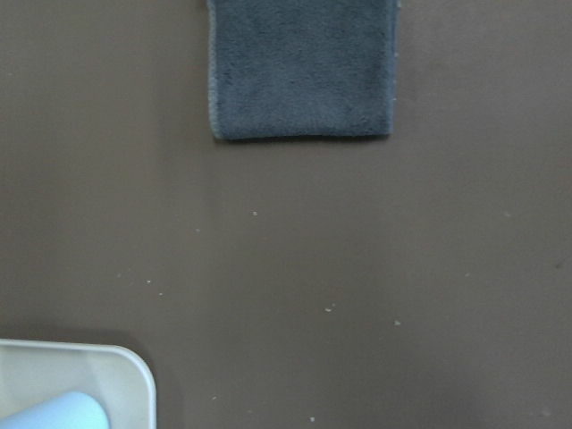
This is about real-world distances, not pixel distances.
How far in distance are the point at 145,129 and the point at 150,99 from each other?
23mm

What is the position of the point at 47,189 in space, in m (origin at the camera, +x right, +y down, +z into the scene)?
(-0.192, -0.019, 0.332)

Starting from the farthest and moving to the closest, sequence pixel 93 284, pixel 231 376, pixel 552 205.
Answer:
pixel 93 284
pixel 231 376
pixel 552 205

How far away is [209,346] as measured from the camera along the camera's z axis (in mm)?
307

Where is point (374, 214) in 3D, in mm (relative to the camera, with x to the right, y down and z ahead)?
(60, 1, 283)

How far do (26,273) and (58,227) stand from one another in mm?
48

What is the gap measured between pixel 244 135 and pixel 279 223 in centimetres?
6.7

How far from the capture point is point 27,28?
33.4 cm

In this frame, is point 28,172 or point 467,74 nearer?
point 467,74

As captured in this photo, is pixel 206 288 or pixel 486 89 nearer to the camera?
pixel 486 89

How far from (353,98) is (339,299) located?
13.8 cm

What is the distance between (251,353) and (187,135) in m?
0.168

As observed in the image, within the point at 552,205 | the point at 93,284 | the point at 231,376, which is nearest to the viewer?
the point at 552,205

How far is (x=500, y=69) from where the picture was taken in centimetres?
26.6

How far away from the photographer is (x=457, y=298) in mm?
273

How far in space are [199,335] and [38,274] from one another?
14.4 centimetres

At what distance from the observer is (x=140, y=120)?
0.315 m

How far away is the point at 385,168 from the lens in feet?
0.922

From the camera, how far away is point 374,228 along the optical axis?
283mm

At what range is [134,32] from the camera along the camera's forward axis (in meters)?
0.316

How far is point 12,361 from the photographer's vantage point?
0.336 metres

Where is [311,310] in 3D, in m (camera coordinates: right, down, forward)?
(0.017, 0.069, 0.292)

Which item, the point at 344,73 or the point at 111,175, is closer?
the point at 344,73
